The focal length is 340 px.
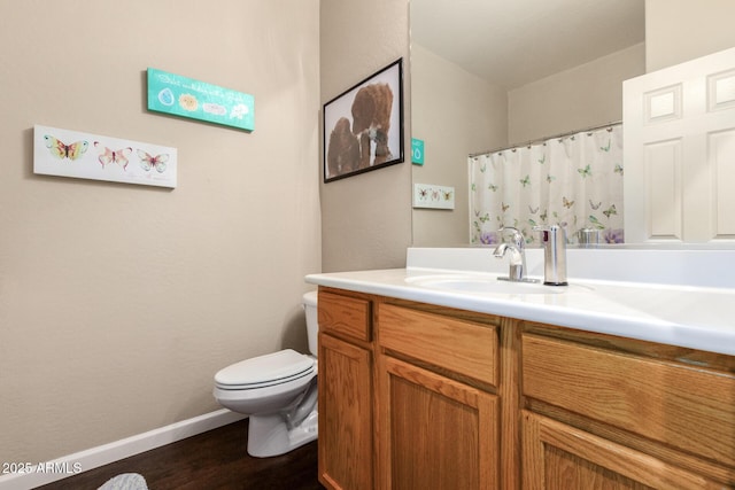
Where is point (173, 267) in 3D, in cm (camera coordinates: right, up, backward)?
(-98, -12, -171)

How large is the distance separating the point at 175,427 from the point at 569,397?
183 cm

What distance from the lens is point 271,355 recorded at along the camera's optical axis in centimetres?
173

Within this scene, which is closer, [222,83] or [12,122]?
[12,122]

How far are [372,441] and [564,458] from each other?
604mm

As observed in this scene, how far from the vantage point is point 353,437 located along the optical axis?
3.76ft

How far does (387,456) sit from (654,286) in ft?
2.92

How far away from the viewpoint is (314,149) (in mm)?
2229

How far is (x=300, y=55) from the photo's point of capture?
2164 millimetres

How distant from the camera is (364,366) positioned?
3.60ft

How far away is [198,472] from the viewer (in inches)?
57.5

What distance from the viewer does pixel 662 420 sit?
20.5 inches

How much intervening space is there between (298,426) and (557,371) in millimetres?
1468

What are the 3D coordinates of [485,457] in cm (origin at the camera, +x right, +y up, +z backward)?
(26, -48, -76)

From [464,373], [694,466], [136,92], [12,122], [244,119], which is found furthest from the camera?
[244,119]

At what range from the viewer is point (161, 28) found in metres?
1.67

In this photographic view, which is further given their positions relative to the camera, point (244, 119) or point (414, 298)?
point (244, 119)

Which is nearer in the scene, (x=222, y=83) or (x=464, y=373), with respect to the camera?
(x=464, y=373)

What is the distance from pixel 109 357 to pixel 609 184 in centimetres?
213

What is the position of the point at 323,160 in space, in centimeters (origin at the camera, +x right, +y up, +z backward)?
(-29, 56, -222)

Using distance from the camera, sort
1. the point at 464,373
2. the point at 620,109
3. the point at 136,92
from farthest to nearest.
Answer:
1. the point at 136,92
2. the point at 620,109
3. the point at 464,373

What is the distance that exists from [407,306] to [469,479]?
43 cm

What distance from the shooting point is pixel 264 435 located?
62.3 inches
